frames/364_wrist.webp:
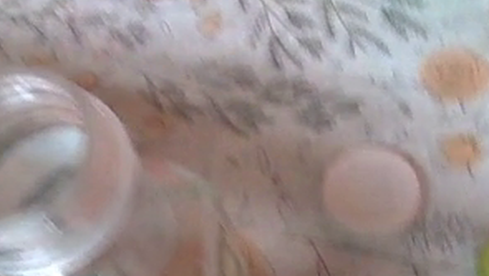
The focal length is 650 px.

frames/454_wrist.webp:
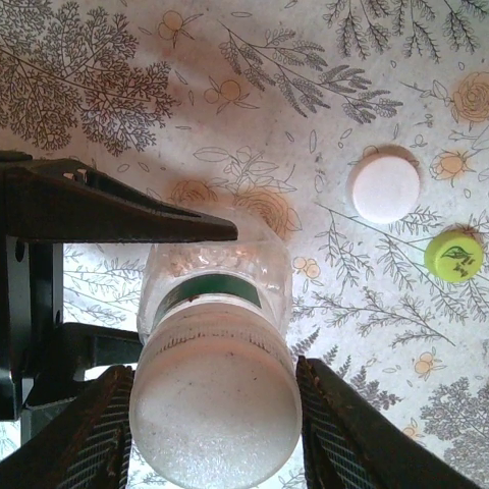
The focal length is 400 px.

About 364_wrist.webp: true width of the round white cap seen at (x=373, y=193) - 4.0 cm
